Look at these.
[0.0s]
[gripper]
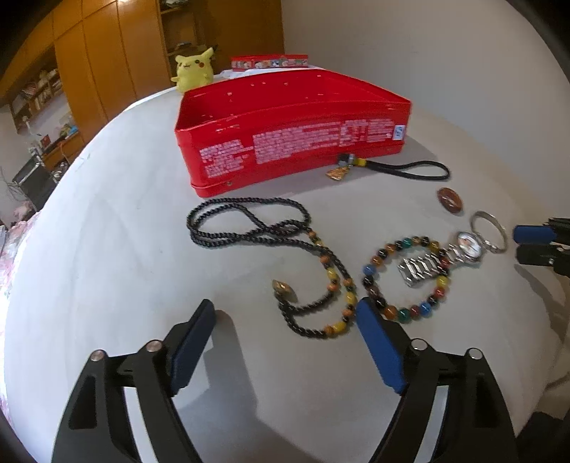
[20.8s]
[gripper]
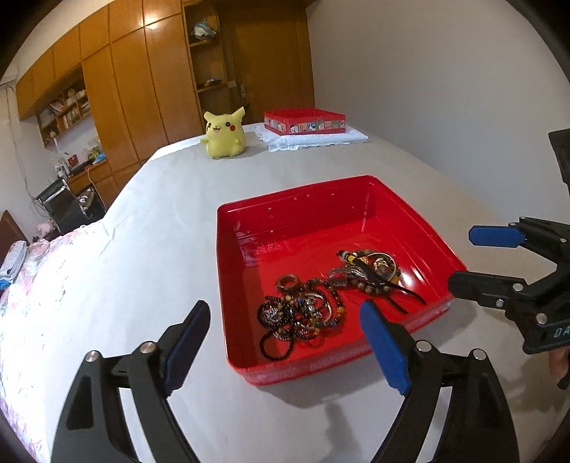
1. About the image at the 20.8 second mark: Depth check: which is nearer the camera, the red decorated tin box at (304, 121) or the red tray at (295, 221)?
The red tray.
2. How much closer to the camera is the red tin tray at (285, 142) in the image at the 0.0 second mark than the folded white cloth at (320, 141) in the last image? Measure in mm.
467mm.
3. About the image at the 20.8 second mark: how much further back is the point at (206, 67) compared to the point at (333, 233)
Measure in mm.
About 1207mm.
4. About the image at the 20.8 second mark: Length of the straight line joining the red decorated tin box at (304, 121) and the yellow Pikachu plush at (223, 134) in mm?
About 269mm.
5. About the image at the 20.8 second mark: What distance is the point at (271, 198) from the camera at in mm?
About 311mm.
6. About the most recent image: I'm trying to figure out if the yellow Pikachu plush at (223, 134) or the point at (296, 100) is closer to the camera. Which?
The yellow Pikachu plush at (223, 134).
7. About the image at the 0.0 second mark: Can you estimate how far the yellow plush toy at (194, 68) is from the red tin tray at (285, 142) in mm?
About 620mm.
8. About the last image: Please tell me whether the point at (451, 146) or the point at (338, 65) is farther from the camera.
The point at (338, 65).
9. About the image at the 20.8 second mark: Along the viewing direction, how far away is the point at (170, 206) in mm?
About 451mm.
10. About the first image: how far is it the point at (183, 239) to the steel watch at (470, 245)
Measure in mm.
About 226mm.
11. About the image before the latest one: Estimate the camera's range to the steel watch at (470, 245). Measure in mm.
About 128mm.
